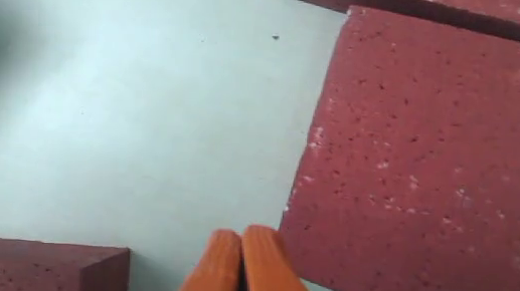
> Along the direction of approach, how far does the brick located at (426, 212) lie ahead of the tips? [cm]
7.8 cm
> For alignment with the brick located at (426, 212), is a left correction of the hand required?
no
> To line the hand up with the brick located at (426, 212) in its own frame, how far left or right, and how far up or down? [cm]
right by 7.6 cm, down by 3.0 cm
